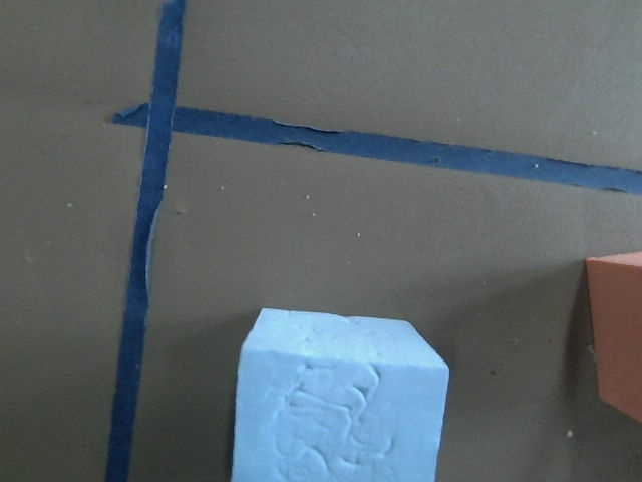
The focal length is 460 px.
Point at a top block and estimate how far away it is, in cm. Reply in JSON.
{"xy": [342, 396], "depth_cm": 13.4}
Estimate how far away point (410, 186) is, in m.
0.19
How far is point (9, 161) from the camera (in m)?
0.18
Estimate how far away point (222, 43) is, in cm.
18.4
